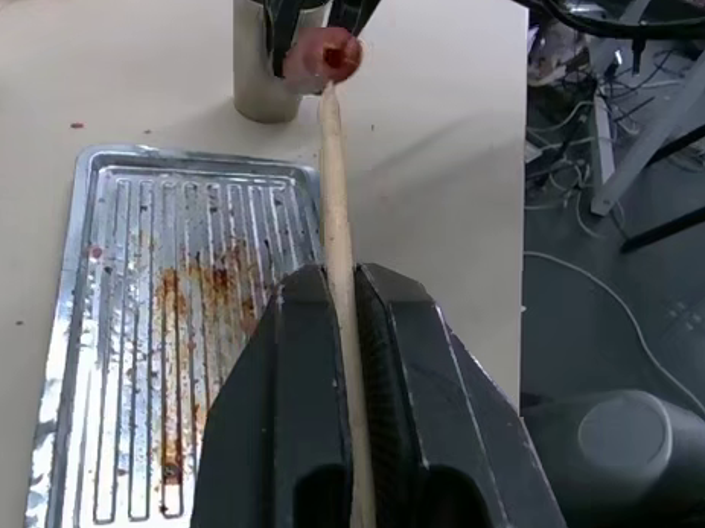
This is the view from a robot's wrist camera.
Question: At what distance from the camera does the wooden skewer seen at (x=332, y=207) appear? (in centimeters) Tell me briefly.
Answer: 11.1 centimetres or so.

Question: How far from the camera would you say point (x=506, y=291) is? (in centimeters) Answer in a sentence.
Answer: Point (x=506, y=291) sits about 33.8 centimetres away.

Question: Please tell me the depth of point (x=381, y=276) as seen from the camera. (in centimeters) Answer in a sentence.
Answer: That's 8.9 centimetres.

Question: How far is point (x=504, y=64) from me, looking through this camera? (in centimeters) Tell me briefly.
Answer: Depth: 52.0 centimetres.

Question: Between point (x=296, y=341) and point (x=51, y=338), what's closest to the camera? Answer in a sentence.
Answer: Point (x=296, y=341) is nearer the lens.

